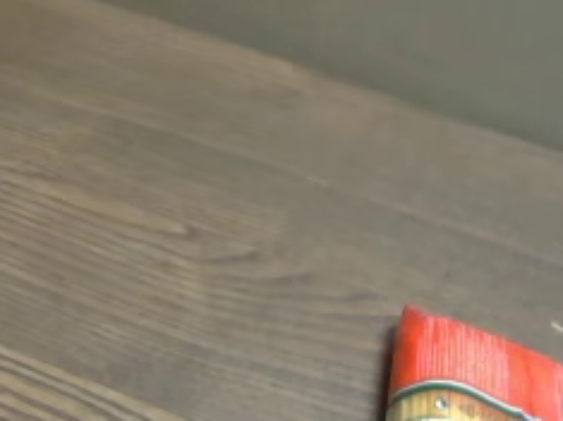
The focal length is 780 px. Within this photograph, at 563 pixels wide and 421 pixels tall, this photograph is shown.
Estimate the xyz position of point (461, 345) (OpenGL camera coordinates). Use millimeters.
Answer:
(73, -56, -348)

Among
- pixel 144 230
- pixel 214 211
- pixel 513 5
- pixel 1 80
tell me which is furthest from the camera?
pixel 513 5

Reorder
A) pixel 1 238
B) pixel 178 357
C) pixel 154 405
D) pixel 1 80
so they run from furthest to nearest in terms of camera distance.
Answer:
pixel 1 80 > pixel 1 238 > pixel 178 357 > pixel 154 405

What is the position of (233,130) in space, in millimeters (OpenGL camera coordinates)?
(-33, 53, -509)

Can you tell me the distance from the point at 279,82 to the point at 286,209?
16.7 cm

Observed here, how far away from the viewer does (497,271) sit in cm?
46.7

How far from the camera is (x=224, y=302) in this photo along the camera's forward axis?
372mm

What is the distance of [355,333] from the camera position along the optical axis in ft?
1.26

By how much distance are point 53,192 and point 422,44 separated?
0.34 meters

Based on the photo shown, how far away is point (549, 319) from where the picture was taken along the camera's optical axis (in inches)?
17.55

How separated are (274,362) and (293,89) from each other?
28.2 centimetres

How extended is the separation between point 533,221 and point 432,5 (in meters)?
0.18

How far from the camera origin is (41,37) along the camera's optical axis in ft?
1.77

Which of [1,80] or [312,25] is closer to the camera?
[1,80]

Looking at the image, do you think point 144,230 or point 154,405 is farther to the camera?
point 144,230

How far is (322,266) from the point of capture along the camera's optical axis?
1.377 ft

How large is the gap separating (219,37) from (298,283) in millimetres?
302

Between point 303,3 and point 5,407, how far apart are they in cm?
42.6

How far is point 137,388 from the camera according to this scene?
31.4 cm

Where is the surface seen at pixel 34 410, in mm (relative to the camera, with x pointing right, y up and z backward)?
(-94, -76, -288)

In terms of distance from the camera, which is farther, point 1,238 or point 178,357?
point 1,238

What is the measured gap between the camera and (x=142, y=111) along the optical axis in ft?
1.62

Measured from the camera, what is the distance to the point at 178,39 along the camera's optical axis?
602 millimetres
